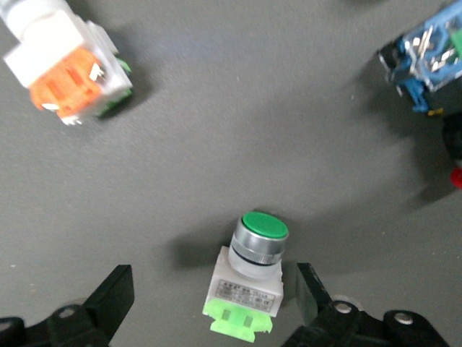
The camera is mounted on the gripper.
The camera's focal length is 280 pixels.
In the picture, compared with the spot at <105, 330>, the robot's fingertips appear higher.
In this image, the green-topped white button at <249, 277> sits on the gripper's right.
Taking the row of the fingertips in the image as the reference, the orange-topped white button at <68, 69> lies above it.
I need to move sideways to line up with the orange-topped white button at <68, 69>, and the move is 6cm to the left.
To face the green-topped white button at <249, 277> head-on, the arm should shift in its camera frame up.
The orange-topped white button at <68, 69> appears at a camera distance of 12cm.
